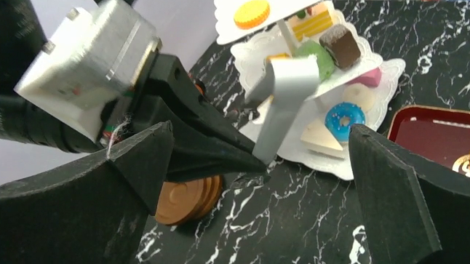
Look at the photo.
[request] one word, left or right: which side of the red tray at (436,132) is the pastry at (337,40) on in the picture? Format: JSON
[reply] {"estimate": "left"}
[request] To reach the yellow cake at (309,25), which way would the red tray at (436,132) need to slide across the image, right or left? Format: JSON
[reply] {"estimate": "left"}
